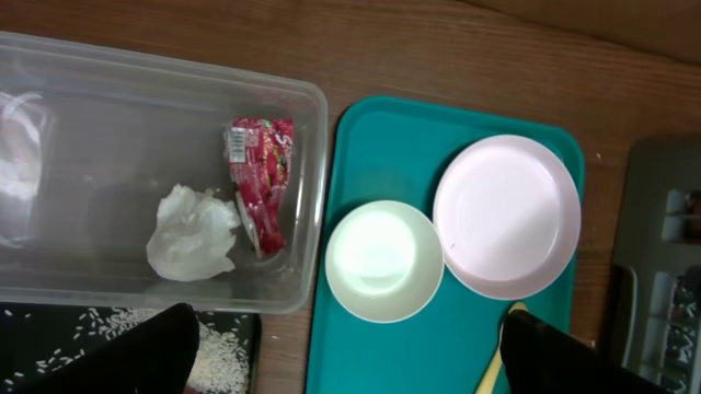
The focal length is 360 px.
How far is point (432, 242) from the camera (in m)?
0.388
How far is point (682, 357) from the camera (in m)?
0.365
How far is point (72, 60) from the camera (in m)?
0.263
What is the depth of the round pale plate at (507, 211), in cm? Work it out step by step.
Physical size ≈ 18.9 cm
Edges: (484, 139), (532, 294)
Apparent size = √((532 − 484)² + (294 − 139)²) = 162 px
Distance = focal length × physical size / apparent size = 360 × 18.9 / 162 = 42.0 cm
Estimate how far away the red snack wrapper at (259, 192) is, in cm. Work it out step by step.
Physical size ≈ 13.2 cm
Edges: (259, 119), (259, 256)
Apparent size = 256 − 119 = 137 px
Distance = focal length × physical size / apparent size = 360 × 13.2 / 137 = 34.7 cm
